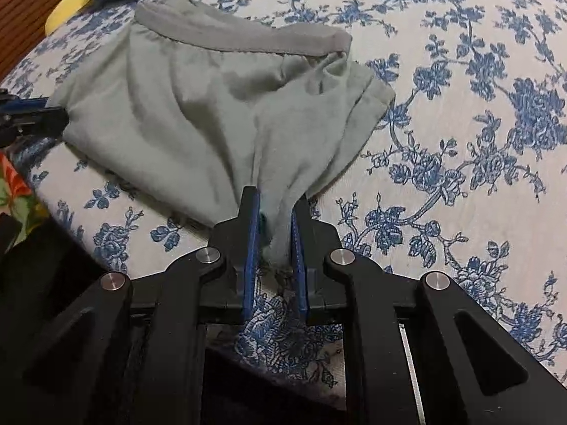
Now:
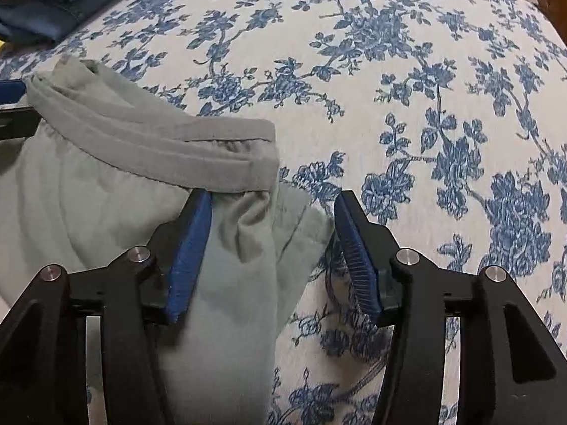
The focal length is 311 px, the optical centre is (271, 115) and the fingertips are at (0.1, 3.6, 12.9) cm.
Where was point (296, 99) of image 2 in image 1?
[361, 23]
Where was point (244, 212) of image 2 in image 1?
[327, 65]
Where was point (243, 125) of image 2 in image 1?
[326, 26]
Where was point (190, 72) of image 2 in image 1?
[276, 8]
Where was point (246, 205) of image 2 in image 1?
[329, 61]
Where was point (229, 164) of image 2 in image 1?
[316, 37]
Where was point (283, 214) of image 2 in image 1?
[355, 79]
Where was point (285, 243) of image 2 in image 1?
[356, 99]
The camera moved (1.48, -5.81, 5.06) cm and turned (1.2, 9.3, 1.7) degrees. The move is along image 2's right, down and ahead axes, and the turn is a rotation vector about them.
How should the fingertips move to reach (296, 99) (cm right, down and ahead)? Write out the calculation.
Same point in image 1: (361, 23)
Lens distortion: too large to triangulate
Depth by eye ≈ 18.3 cm
Right of the camera = (x − centre x) × depth ÷ focal length = (296 − 271) × 18.3 ÷ 311 = 1.5 cm
Down from the camera = (y − centre y) × depth ÷ focal length = (99 − 115) × 18.3 ÷ 311 = -0.9 cm
Offset = (right, down, depth) − fingertips = (1.5, -0.9, 18.3) − (0.1, 3.6, 12.9) = (1.4, -4.5, 5.4) cm
Would closing now pinch that exact spot? no
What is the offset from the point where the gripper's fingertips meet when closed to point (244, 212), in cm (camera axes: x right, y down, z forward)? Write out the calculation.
Same point in image 1: (327, 65)
Lens distortion: small
Without the rotation = (327, 65) rotated by (-1.2, -9.3, -1.7) degrees = (274, 72)
Parallax in y = 72 − 212 = -140 px
Pixels from centre = 72 − 115 = -43 px
Depth = (focal length × move down − pixels from centre × move ahead) ÷ parallax = (311 × (-5.81) − (-43) × 5.06) ÷ (-140) = (-1806.91 − (-217.58)) ÷ (-140) = -1589.33 ÷ (-140) = 11.4 cm
Right of the camera = (x − centre x) × depth ÷ focal length = (244 − 271) × 11.4 ÷ 311 = -1.0 cm
Down from the camera = (y − centre y) × depth ÷ focal length = (212 − 115) × 11.4 ÷ 311 = 3.6 cm
Offset = (right, down, depth) − fingertips = (-1.0, 3.6, 11.4) − (0.1, 3.6, 12.9) = (-1.1, 0.0, -1.5) cm
Would closing now pinch that exact spot? yes
